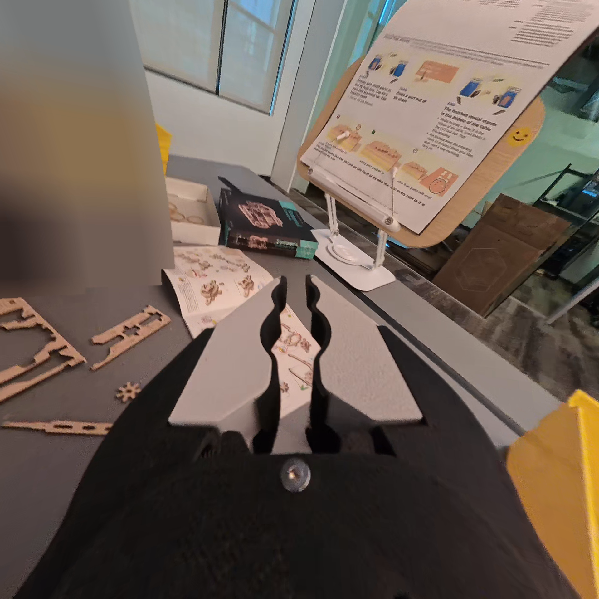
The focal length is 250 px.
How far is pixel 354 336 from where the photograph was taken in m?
0.091

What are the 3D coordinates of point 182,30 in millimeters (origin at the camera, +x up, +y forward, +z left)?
(2375, 2221, 1038)

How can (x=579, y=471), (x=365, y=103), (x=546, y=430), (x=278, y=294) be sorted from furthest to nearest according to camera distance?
(x=365, y=103) → (x=546, y=430) → (x=579, y=471) → (x=278, y=294)

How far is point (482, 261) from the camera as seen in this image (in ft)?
7.541

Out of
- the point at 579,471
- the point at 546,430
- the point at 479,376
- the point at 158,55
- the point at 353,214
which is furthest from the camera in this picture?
the point at 353,214

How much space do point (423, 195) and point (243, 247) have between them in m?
0.301

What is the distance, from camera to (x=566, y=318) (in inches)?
131.22

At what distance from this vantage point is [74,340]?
22.9 cm

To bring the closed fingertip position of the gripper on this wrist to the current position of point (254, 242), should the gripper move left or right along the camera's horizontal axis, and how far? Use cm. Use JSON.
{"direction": "left", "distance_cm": 7.8}

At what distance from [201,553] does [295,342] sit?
11.01 inches

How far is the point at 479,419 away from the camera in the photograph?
0.330 metres

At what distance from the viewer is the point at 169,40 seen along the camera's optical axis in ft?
7.238

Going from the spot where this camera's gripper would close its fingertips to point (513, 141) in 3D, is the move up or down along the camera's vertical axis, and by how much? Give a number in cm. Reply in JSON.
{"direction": "up", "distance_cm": 19.4}

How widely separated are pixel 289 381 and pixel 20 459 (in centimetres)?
20.2

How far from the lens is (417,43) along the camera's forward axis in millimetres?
400

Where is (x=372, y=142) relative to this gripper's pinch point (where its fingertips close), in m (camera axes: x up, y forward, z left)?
(0.256, 0.276, -0.127)

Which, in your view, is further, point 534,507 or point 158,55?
point 158,55

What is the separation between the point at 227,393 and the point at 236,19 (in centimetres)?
362.3

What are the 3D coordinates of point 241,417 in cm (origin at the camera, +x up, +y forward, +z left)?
(-3.1, 6.6, 1.5)

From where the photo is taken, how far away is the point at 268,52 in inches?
108.20

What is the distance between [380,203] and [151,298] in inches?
14.28

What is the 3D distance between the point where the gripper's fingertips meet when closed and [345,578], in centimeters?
12.8

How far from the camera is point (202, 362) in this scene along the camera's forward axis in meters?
0.080

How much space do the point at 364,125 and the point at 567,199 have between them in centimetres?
634.1

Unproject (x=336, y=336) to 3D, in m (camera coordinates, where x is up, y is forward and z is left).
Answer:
(-0.013, 0.091, -0.013)

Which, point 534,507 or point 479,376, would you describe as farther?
point 479,376

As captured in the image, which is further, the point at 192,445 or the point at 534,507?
the point at 534,507
